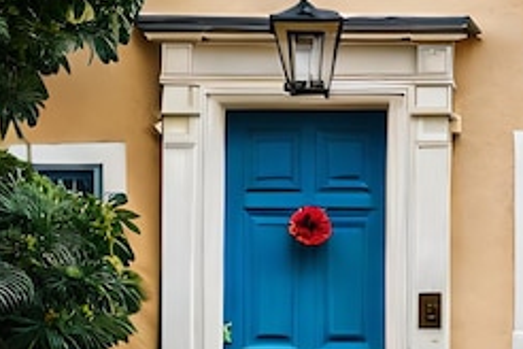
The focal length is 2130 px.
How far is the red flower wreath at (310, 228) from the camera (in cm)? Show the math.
Opposite edges: (287, 227), (333, 227)
True span ≈ 24.7 cm
Span in pixels = 333 − 287 = 46 px
Depth = focal length × true span ÷ span in pixels = 2130 × 24.7 ÷ 46 = 1143.7 cm
